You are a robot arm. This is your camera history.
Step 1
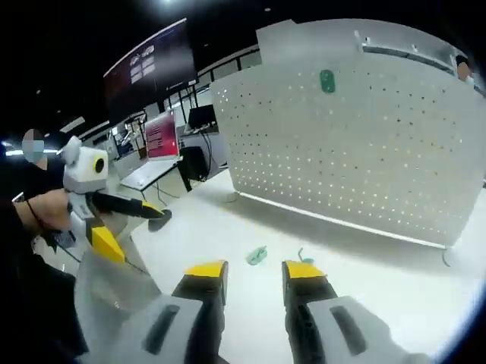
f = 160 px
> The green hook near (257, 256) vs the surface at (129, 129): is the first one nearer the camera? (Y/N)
Y
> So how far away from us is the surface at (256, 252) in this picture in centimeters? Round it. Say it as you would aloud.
thirty-two centimetres
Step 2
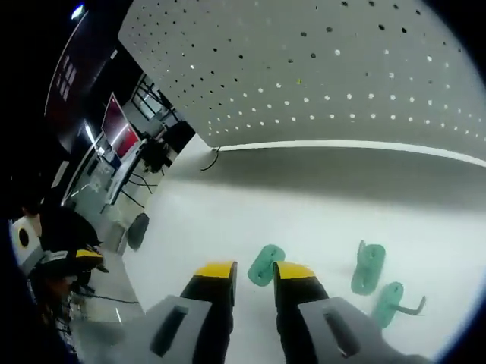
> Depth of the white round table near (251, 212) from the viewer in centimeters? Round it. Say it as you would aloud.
twenty-one centimetres
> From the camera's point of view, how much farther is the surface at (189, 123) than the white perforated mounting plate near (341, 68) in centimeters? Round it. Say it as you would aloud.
nineteen centimetres
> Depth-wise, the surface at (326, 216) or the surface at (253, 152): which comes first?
the surface at (326, 216)
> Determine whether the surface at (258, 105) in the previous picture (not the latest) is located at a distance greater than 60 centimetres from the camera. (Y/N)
N
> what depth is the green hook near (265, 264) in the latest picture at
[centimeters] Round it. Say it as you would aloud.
fifteen centimetres
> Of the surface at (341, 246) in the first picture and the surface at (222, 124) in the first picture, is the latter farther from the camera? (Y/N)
Y
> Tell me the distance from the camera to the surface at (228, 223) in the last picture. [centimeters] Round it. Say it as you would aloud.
twenty-one centimetres
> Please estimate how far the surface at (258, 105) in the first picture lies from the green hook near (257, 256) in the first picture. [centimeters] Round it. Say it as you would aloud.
thirty-three centimetres
